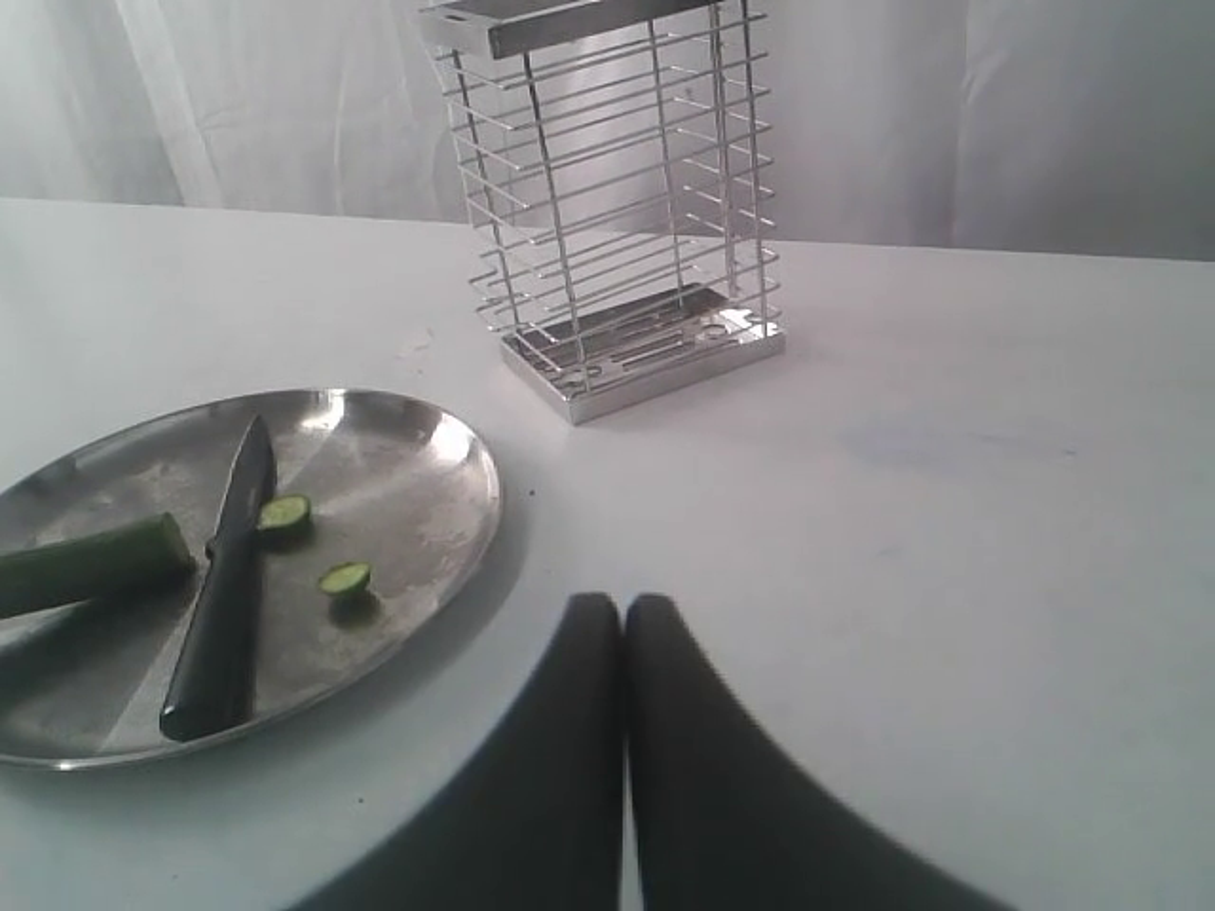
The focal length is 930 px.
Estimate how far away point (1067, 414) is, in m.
0.478
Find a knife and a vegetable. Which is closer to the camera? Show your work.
Knife: at (209, 701), depth ≈ 33.6 cm
Vegetable: at (141, 555), depth ≈ 40.6 cm
Comparison: 33.6 < 40.6
Closer to the camera: knife
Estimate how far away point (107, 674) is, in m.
0.370
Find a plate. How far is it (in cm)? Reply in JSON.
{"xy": [403, 484], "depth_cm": 46.5}
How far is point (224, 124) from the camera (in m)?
1.007
